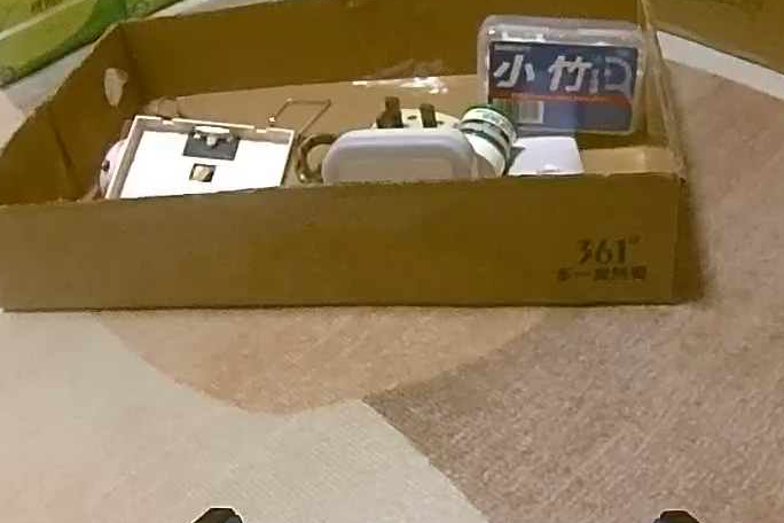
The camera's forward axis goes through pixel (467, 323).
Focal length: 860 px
Taking the camera as the origin, where is the blue label? Express it as x, y, z in mm along x right, y down, z forward. (55, -119, 409)
